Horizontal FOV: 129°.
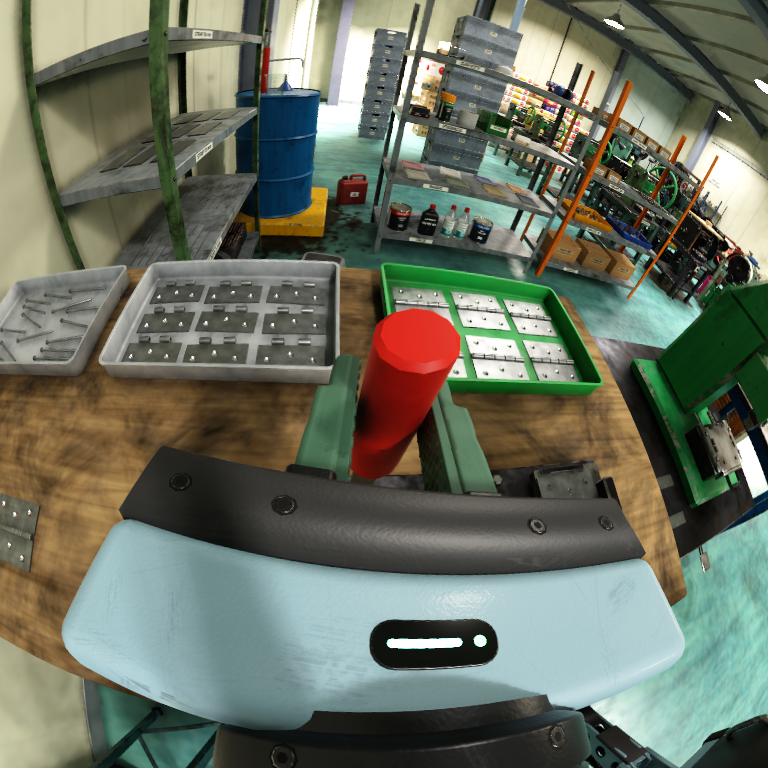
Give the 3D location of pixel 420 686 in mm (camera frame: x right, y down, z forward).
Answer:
(5, 39, 32)

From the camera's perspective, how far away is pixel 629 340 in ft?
7.32

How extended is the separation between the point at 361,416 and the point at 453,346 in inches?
1.76

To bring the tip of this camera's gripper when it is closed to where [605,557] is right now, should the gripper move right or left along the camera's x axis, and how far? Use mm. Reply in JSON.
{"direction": "right", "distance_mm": 45}

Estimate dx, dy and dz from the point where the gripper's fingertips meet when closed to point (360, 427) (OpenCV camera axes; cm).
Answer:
(-1.0, 1.7, -2.7)

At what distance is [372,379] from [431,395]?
0.02m

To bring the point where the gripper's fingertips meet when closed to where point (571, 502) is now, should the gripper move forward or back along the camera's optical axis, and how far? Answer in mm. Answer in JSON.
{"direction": "back", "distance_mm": 83}

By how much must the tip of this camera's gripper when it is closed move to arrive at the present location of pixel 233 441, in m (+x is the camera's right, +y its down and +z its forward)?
(-0.190, 0.073, 0.244)

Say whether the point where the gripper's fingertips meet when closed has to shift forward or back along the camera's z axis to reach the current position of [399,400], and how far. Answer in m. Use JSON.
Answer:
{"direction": "back", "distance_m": 0.051}

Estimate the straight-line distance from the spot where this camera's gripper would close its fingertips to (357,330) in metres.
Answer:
0.40

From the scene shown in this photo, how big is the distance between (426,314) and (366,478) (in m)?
0.10

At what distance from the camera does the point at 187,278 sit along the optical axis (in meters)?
0.55

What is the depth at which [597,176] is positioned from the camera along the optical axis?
1.71m

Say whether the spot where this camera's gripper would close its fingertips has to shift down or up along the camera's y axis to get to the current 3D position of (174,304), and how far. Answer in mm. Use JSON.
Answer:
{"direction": "up", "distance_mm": 137}

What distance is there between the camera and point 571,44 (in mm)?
4657

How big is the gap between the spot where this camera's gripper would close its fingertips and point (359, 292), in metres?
0.48

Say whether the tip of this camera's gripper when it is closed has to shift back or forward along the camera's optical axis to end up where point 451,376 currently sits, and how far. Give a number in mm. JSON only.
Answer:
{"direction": "forward", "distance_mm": 359}

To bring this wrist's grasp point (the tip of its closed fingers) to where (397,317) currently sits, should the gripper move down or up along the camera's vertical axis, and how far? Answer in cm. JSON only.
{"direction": "up", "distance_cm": 1.8}

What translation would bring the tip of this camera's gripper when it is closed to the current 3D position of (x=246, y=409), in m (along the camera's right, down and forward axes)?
(-0.183, 0.035, 0.274)

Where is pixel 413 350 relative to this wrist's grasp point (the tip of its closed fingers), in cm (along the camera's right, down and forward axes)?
(0.7, -0.8, -6.0)
